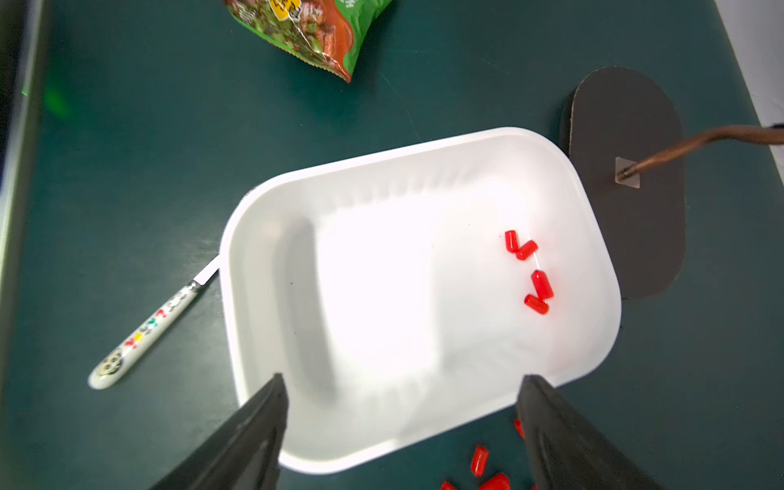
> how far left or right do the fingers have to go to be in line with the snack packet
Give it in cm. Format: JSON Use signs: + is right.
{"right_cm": -6.5}
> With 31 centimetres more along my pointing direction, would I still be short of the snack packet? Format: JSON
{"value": false}
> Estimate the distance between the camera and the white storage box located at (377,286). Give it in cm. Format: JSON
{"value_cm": 23.7}
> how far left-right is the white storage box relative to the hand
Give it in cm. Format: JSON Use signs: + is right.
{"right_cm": -1.9}
